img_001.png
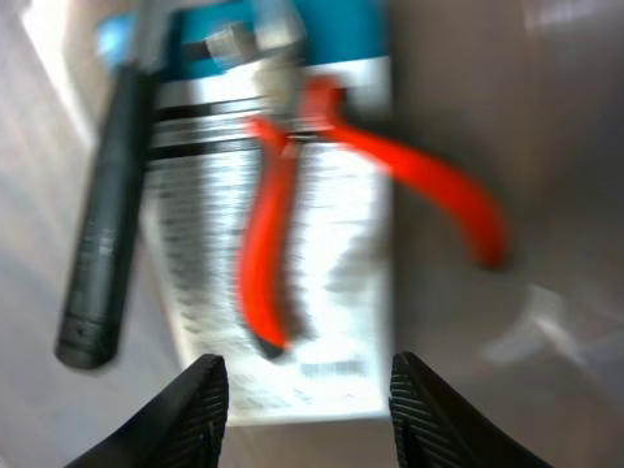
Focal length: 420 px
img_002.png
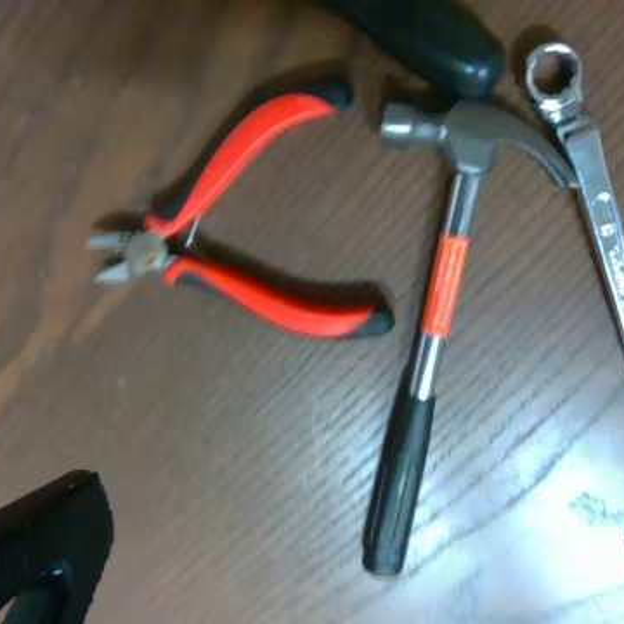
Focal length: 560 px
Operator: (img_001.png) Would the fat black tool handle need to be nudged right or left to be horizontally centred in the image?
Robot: Right
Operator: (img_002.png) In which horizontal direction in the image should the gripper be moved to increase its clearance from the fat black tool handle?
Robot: Left
